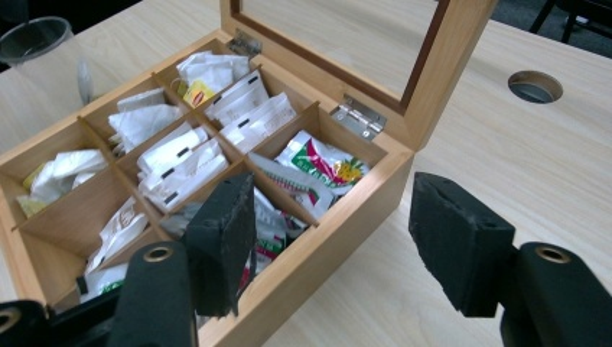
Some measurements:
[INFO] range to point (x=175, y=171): 0.223 m.
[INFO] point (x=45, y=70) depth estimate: 0.294 m.
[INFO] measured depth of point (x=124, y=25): 0.476 m.
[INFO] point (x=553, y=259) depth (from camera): 0.062 m.
